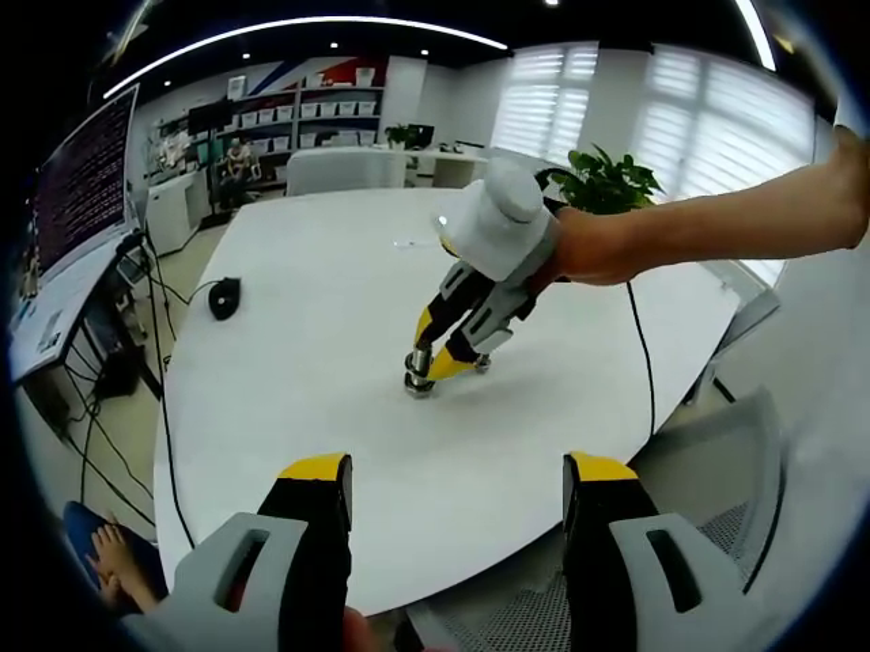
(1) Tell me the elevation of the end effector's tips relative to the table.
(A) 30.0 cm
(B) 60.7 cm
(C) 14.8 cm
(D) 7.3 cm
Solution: (C) 14.8 cm
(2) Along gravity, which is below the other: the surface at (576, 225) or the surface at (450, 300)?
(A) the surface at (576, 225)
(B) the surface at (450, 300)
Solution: (B) the surface at (450, 300)
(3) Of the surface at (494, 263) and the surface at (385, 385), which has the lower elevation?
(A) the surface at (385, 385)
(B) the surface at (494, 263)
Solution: (A) the surface at (385, 385)
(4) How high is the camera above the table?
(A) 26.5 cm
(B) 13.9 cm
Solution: (A) 26.5 cm
